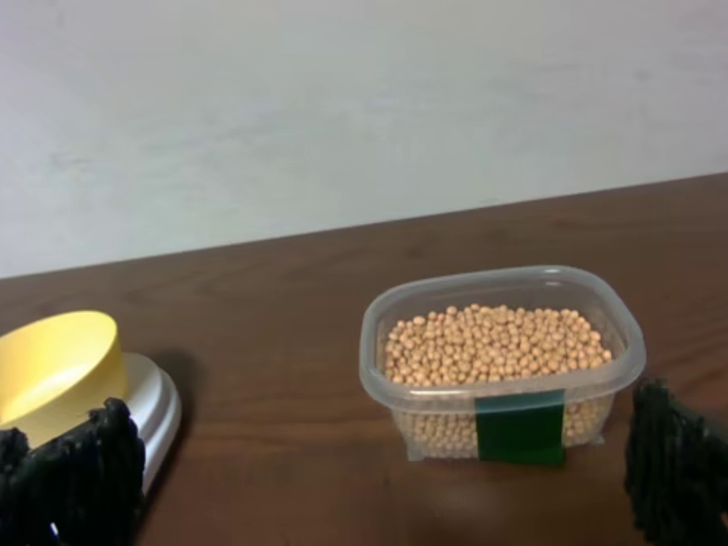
Side of the pale yellow-green bowl located at (44, 373) with respect to the end effector: left or right?

Left.

Does the white scale located at (152, 399) lie on the left-hand or right-hand side of the gripper?

Left.

tcp to the white scale located at (152, 399) along the approach axis, how far

Approx. 20.5 cm.

What depth would a depth sensor at the camera report for the pale yellow-green bowl located at (44, 373)?

Approx. 36.9 cm.

